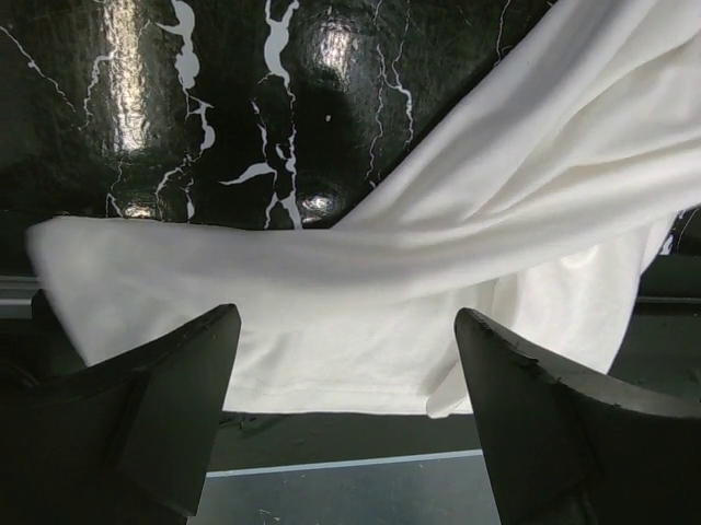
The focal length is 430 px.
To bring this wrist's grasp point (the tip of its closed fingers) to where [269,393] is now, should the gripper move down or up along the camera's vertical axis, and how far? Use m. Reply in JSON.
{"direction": "down", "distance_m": 0.050}

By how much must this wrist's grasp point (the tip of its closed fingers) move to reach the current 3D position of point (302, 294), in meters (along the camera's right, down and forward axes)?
(-0.021, -0.006, 0.046)

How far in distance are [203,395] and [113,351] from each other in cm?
11.0

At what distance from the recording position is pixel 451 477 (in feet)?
1.050

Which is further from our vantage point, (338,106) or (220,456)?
(220,456)

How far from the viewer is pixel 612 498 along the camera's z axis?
0.218ft

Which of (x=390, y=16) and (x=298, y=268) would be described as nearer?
(x=390, y=16)

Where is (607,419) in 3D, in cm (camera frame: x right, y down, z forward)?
(4.0, 2.4, 6.6)

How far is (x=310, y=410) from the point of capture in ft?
0.807

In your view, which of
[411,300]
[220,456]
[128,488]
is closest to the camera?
[128,488]

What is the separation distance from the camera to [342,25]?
0.163m

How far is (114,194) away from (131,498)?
13.2 cm

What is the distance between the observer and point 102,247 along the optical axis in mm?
179

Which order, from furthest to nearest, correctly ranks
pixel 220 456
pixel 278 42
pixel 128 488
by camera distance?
1. pixel 220 456
2. pixel 278 42
3. pixel 128 488

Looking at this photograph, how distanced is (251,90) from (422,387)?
187 millimetres

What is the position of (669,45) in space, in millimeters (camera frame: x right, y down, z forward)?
(131, -92, 175)

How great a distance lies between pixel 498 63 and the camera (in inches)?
7.15

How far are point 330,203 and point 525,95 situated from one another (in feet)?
0.313

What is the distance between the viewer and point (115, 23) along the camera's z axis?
14.7 centimetres

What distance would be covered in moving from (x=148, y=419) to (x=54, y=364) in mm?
151

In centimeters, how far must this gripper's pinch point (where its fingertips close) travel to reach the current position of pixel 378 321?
8.4

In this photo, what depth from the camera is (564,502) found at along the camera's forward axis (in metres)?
0.079

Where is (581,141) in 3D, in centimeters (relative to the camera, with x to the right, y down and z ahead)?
(10.3, -5.7, 19.1)

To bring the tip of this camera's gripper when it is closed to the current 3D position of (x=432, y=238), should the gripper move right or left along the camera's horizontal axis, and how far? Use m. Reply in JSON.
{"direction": "right", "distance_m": 0.039}

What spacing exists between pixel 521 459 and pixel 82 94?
18.4cm

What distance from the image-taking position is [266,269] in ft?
0.628

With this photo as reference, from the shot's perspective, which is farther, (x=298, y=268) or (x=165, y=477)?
(x=298, y=268)
